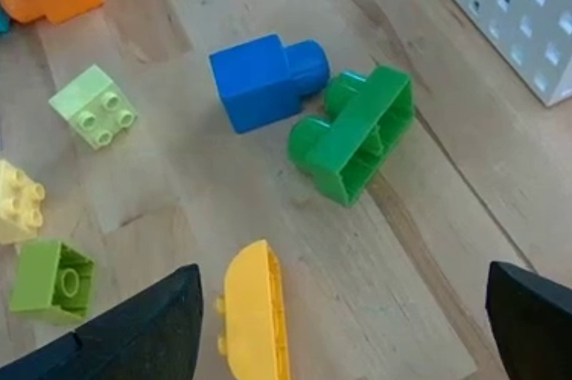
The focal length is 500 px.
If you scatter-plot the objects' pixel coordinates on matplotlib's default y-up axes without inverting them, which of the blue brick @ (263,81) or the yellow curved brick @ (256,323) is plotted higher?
the yellow curved brick
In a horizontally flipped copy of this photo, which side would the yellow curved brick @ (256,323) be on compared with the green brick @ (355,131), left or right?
right
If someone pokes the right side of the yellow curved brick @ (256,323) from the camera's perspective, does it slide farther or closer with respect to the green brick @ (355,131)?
farther
